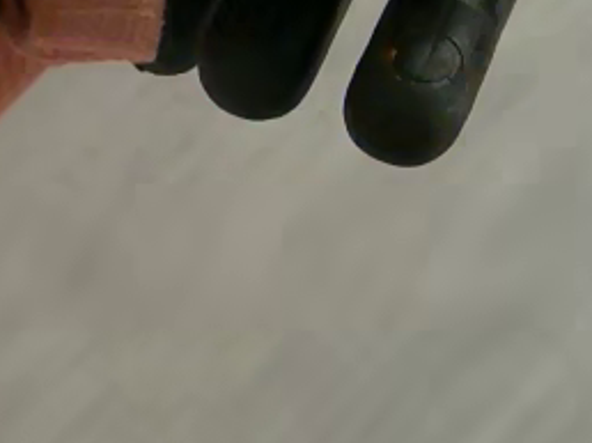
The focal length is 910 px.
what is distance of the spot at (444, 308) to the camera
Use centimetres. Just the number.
54.0
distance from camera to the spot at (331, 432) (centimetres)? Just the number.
53.4
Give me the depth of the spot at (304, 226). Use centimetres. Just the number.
52.2
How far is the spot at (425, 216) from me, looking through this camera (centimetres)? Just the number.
53.4
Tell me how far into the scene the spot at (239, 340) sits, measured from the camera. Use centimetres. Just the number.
52.1
